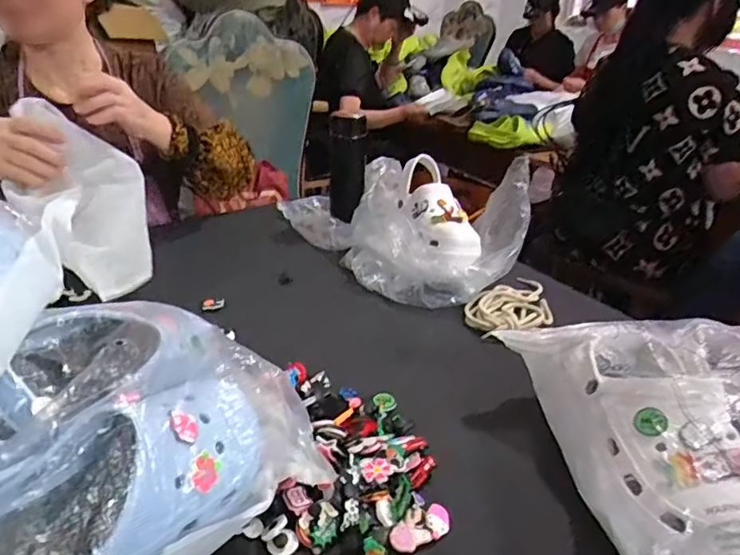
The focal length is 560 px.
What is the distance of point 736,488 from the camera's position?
39.8 centimetres

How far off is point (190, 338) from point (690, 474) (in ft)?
1.377

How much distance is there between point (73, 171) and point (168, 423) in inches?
20.66

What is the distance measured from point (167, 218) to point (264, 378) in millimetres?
709

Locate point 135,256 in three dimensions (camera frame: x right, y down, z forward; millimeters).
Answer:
(-313, -28, 756)

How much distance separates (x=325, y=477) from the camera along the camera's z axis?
469mm

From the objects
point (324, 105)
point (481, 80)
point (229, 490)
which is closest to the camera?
point (229, 490)

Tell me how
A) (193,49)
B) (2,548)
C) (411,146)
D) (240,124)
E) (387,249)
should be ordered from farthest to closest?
1. (411,146)
2. (240,124)
3. (193,49)
4. (387,249)
5. (2,548)

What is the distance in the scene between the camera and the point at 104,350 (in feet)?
1.271

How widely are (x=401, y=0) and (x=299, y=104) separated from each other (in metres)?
0.806

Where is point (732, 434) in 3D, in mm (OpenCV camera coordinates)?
(281, 121, 437)

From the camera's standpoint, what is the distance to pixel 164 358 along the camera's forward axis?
43.5 centimetres

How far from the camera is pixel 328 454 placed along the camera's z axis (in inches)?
19.41

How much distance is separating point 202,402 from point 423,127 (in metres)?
1.684

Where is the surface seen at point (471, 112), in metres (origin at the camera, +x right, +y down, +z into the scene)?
(0.400, -0.647, 2.219)

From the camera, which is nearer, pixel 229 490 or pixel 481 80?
pixel 229 490

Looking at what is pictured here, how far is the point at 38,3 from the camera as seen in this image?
34.55 inches

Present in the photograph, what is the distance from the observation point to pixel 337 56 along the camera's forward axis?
84.98 inches

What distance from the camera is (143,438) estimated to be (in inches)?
14.07

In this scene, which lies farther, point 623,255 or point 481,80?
point 481,80

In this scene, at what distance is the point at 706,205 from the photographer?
209.0 cm

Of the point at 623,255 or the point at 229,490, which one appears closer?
the point at 229,490

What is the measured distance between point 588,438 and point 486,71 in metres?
2.414
